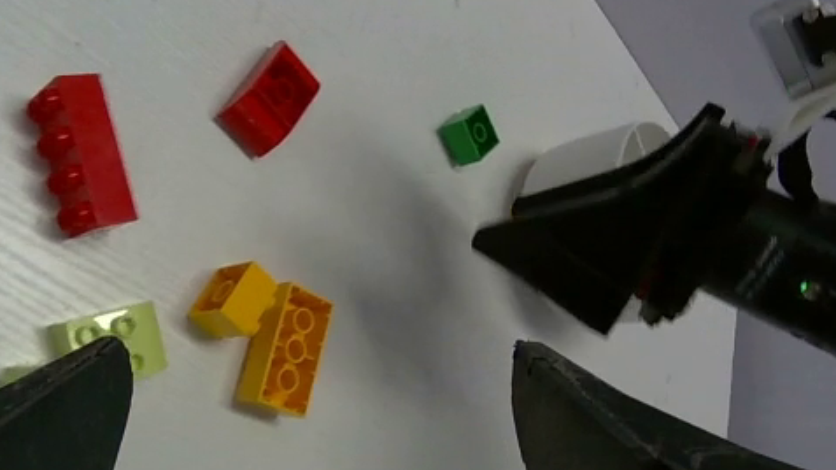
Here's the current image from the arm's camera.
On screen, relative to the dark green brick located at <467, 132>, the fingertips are lower.
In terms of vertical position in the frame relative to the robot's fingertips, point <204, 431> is further down.
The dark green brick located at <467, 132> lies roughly 35.7 cm from the fingertips.
